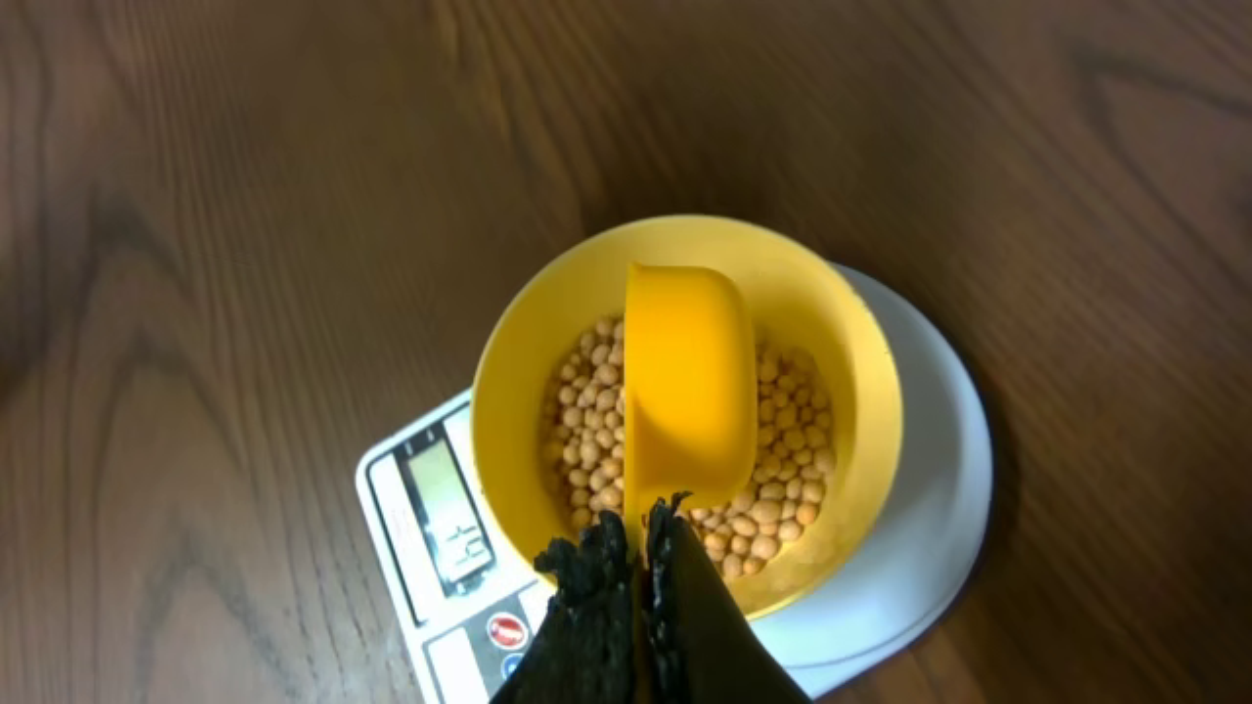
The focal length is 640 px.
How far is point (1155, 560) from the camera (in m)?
0.214
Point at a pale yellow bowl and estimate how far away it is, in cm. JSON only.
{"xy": [810, 313], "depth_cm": 19.6}
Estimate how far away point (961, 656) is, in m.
0.212
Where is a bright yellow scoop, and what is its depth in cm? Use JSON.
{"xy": [689, 323], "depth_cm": 14.2}
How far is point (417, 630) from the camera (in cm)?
22.8
